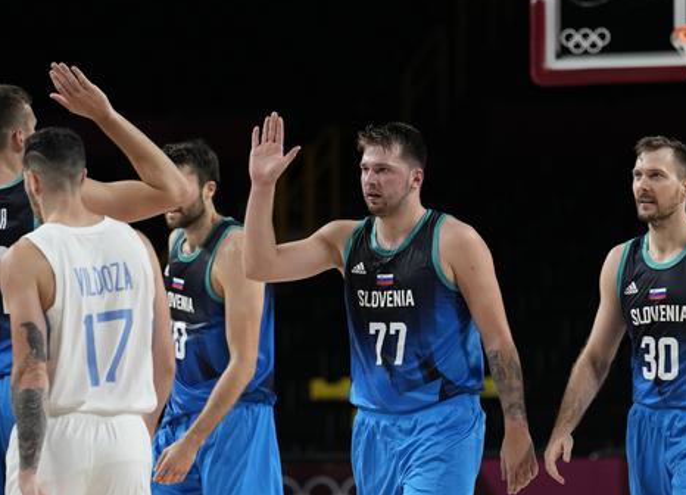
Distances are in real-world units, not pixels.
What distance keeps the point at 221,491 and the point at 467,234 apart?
2.20 meters

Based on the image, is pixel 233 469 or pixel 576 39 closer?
pixel 233 469

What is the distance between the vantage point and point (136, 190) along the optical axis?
13.3 m

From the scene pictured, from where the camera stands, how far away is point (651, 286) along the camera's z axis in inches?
569

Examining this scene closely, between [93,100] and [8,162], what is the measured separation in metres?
0.51

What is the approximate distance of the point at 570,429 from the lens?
1465cm

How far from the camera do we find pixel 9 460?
1189cm

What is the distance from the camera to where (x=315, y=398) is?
36.3 m

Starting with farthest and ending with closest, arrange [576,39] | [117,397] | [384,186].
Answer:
[576,39] > [384,186] > [117,397]

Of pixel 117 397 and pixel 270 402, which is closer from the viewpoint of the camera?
pixel 117 397

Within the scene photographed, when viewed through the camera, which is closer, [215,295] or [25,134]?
[25,134]

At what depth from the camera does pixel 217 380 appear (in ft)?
51.1

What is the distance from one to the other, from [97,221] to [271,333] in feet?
13.9

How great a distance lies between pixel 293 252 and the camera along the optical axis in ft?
47.4

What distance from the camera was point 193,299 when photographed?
621 inches

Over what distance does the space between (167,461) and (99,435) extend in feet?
8.01

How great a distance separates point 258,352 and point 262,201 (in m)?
1.78

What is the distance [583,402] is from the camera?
1482 centimetres

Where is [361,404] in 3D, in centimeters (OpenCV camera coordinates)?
(8, 66, 1408)

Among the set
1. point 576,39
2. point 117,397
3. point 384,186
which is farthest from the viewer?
point 576,39

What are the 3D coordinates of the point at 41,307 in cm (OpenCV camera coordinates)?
(-105, 21, 1161)

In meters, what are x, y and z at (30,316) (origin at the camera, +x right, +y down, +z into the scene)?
(-1.07, 0.23, 11.43)

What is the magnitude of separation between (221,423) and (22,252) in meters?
4.16
